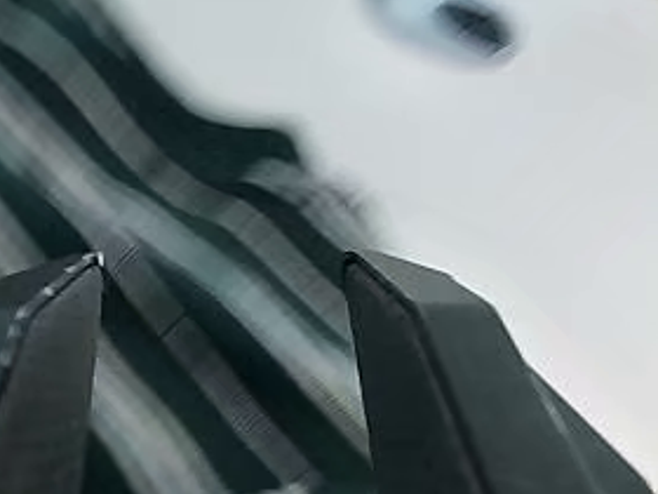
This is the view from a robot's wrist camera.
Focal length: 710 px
I need to know: is the point at <146, 466> nearer the camera than the point at <66, 351> is? Format: JSON
=> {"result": false}
distance camera the point at <118, 372>
[mm] Format: JSON
=> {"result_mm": 144}
How much distance separates the camera from the point at <250, 386>? [mm] Format: JSON
=> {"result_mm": 152}
What's the z-distance of the point at <193, 471> from the camera? [mm] Format: JSON
=> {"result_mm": 137}
what depth is the point at <116, 50> at
[mm] Format: JSON
=> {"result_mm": 213}
